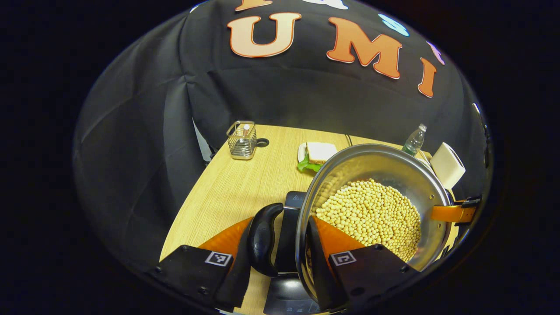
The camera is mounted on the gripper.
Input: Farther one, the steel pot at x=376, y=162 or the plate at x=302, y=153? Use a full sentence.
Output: Of the steel pot at x=376, y=162 and the plate at x=302, y=153, the one with the larger depth is the plate.
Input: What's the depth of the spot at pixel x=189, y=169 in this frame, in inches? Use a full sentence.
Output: From the viewpoint of this photo, the spot at pixel x=189, y=169 is 22.2 in away.
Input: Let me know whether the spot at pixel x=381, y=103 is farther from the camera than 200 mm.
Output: yes
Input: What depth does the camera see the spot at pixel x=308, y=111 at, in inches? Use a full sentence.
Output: The distance from the camera to the spot at pixel x=308, y=111 is 21.7 in.
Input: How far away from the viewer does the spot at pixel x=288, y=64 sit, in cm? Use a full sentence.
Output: The estimated depth of the spot at pixel x=288, y=64 from the camera is 41.2 cm.
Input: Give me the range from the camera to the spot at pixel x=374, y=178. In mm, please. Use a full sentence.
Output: The spot at pixel x=374, y=178 lies at roughly 205 mm from the camera.
